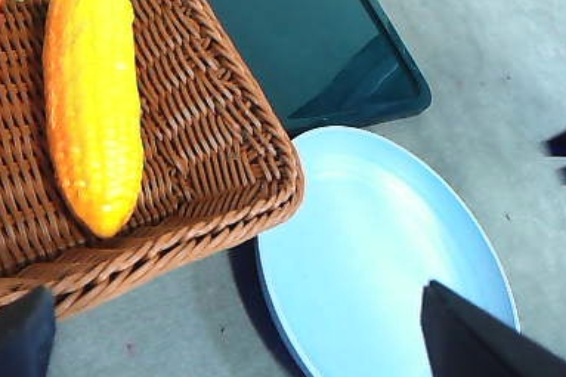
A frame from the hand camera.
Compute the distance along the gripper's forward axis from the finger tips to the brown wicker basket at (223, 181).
Approx. 8.8in.

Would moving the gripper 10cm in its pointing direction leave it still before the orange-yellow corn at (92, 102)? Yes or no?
Yes.

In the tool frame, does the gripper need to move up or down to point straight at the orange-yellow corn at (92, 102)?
Down.

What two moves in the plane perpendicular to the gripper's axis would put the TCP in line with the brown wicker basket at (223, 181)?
0.4in left, 2.9in down.

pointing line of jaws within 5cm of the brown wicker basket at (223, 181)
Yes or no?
No.

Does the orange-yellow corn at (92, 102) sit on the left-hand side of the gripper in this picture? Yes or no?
Yes.

